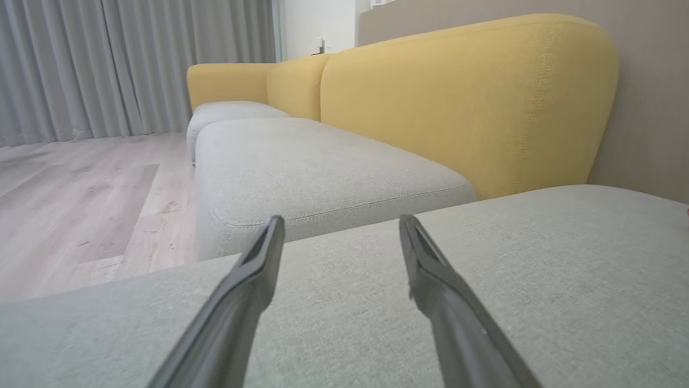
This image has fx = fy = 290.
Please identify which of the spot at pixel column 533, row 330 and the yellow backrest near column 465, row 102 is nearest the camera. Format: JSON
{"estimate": "spot at pixel column 533, row 330"}

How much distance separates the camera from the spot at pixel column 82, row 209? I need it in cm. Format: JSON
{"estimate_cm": 124.7}

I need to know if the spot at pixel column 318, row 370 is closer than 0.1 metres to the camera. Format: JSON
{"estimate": false}

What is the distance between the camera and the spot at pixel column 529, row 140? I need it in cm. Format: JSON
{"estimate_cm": 59.5}

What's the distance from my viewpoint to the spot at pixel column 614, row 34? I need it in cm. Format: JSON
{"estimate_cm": 66.1}

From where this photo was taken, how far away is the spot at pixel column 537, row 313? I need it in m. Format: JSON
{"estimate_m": 0.194}

